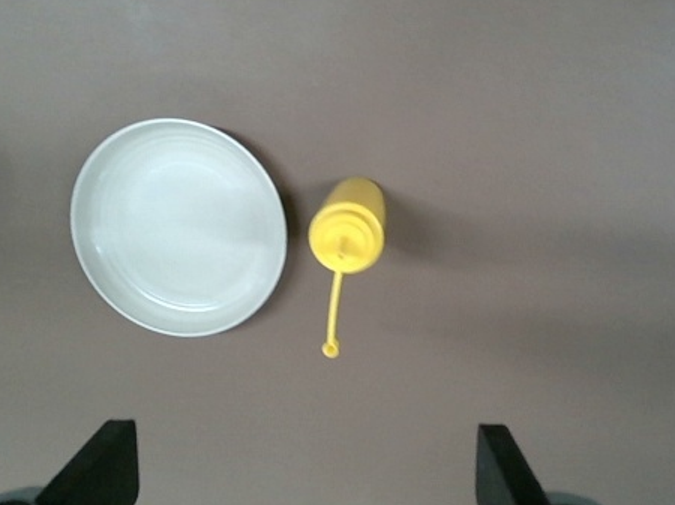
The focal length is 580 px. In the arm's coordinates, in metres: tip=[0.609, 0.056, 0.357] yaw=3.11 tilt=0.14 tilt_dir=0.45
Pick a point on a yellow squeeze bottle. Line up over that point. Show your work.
Yellow squeeze bottle: pixel (348, 230)
Where the gripper would land: (372, 258)
Gap right in the image: about -0.015 m
Gap up in the image: about 0.019 m
Image right, in the arm's axes = (cos(yaw), sin(yaw)) = (cos(3.11), sin(3.11)) = (-1.000, 0.032)
Image up, in the arm's axes = (-sin(yaw), cos(yaw)) = (-0.032, -1.000)
Move = gap right * image right + gap up * image up = -0.015 * (-1.000, 0.032) + 0.019 * (-0.032, -1.000) = (0.014, -0.019) m
New position = tip + move = (0.609, 0.056) + (0.014, -0.019) = (0.623, 0.037) m
Distance to move = sqrt(0.014^2 + (-0.019)^2) = 0.024 m
Lined up before moving (within 0.02 m)? 0.024 >= 0.02, so no
